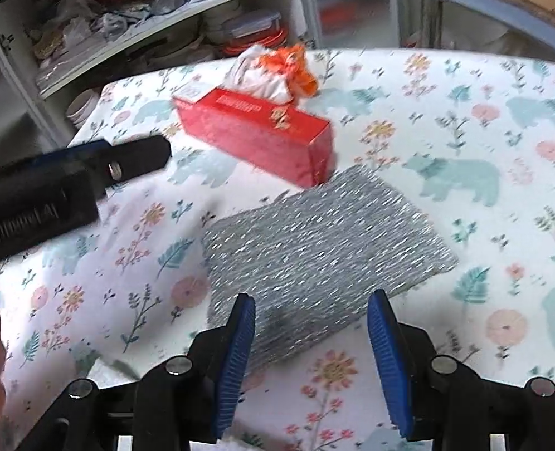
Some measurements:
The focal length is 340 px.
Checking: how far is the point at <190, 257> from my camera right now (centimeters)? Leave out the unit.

20.6

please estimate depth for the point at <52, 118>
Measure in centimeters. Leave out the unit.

74.2

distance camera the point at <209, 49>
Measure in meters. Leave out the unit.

1.037

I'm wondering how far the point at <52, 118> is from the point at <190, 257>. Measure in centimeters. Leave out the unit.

82.8

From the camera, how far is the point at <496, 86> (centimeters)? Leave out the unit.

22.7

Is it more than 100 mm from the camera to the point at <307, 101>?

Yes.

